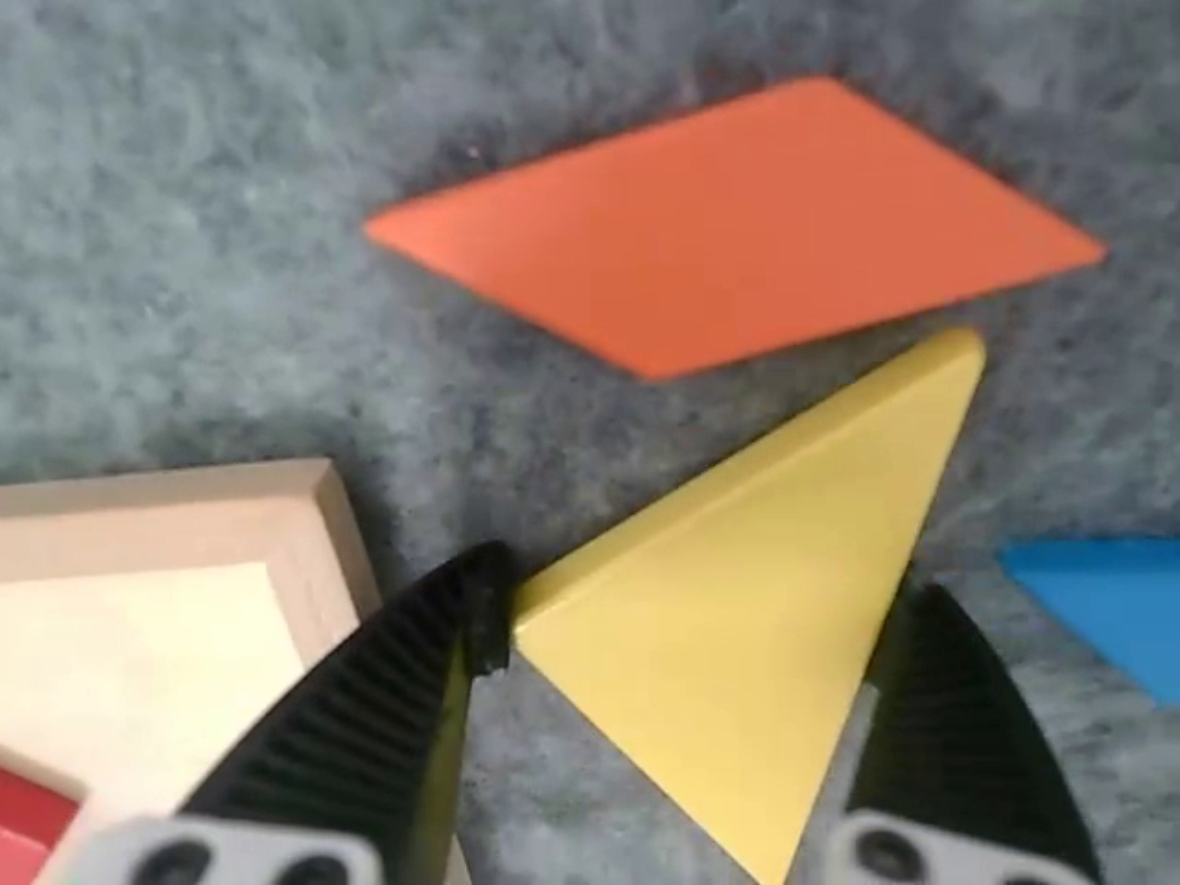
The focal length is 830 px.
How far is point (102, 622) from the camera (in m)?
0.12
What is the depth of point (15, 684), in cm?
12.6
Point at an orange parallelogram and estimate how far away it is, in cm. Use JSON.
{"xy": [736, 220], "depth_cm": 8.4}
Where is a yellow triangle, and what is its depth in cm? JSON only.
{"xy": [736, 683], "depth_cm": 11.9}
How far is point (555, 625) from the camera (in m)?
0.11
